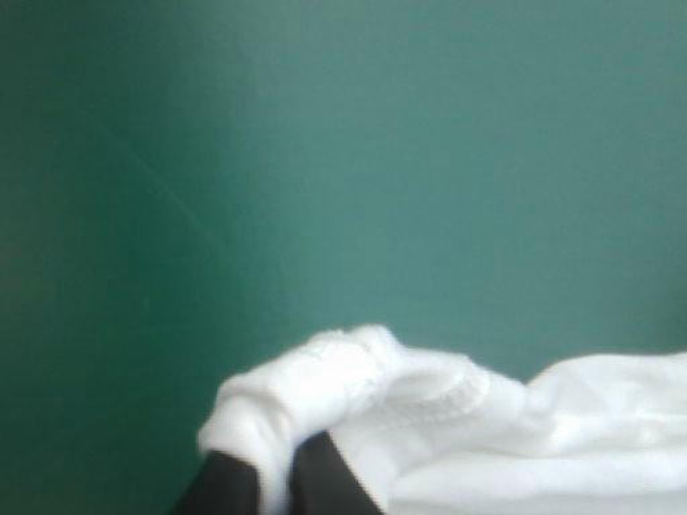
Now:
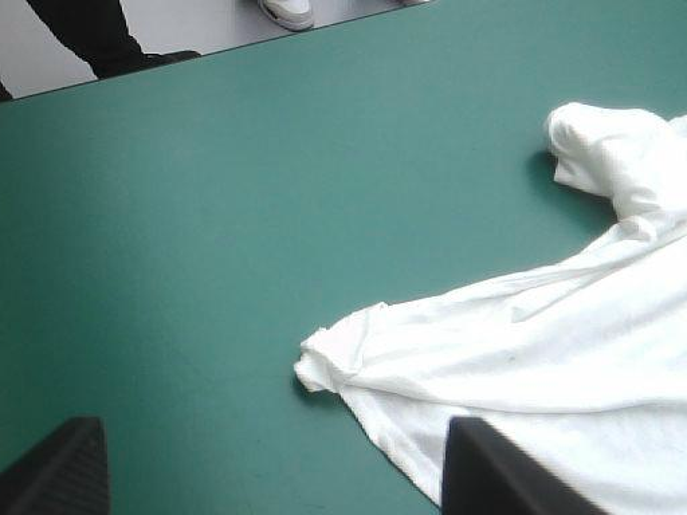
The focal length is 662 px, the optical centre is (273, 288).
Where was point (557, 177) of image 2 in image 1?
out of view
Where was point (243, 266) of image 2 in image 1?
[357, 95]
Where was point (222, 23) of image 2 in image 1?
out of view
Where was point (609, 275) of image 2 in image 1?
out of view
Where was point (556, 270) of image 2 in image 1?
out of view
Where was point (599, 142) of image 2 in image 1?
out of view
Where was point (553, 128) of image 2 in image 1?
out of view
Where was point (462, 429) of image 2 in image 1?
on the gripper
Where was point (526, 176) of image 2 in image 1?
out of view
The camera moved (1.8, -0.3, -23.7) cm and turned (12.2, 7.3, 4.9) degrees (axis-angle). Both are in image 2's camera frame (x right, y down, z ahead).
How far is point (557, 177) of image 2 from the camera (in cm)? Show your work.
Same point in image 1: out of view, so can't triangulate
Depth ≈ 54.5 cm
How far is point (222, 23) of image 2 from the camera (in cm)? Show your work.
Same point in image 1: out of view, so can't triangulate
Depth ≈ 169.5 cm
